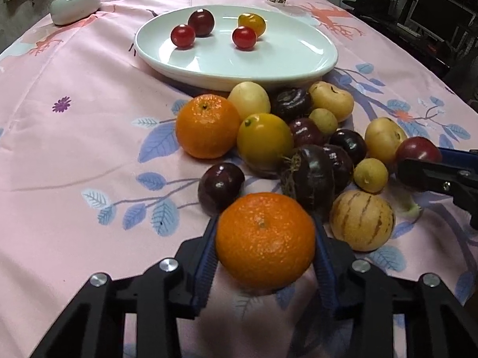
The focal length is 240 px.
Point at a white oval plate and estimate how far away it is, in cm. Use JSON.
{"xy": [288, 61], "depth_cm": 29.2}
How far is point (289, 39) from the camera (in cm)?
34.0
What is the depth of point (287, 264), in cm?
9.0
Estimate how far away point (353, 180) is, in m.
0.182
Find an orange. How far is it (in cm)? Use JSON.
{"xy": [265, 247], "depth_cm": 9.1}
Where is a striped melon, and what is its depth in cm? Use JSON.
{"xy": [361, 219], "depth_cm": 12.1}
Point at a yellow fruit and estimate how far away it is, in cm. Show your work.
Position in the image: (264, 140)
Opposite edges: (246, 165), (280, 118)
Size in the image = √((280 − 246)² + (165 − 118)²) = 58 px
Actual size ≈ 3.8 cm
Depth = focal length × actual size / size in the image = 240 × 3.8 / 58 = 15.7 cm
